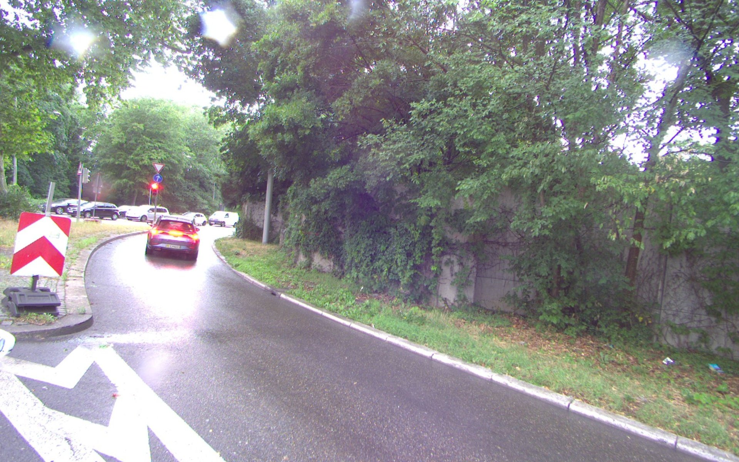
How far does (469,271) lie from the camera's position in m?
9.27

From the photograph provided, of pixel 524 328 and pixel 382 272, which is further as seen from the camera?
pixel 382 272

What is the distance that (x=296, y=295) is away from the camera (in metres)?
9.53

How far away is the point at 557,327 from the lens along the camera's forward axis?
799 centimetres

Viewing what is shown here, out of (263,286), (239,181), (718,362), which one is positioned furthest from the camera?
(239,181)

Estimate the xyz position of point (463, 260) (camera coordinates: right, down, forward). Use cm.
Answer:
(229, 46, 942)

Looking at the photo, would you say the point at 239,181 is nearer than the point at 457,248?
No

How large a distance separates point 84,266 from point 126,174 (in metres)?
52.4

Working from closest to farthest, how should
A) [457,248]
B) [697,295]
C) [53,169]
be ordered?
[697,295] < [457,248] < [53,169]

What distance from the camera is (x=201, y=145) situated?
66681mm

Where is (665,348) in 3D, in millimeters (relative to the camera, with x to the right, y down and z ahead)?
(5424, 1898, 7006)

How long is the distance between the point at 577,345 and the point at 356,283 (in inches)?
236

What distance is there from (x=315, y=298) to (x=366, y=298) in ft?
4.22

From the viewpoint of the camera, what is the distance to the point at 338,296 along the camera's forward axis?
9.43m

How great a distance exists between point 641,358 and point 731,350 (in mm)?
2112

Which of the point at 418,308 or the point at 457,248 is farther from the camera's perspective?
the point at 457,248

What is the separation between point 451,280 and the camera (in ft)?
31.1

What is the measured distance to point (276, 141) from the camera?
947 cm

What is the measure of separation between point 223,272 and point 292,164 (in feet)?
15.0

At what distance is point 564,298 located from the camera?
7.76 meters

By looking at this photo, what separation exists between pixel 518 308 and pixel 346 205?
488cm

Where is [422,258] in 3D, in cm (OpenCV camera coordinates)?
(127, 41, 952)

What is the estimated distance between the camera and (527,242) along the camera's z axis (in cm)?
834
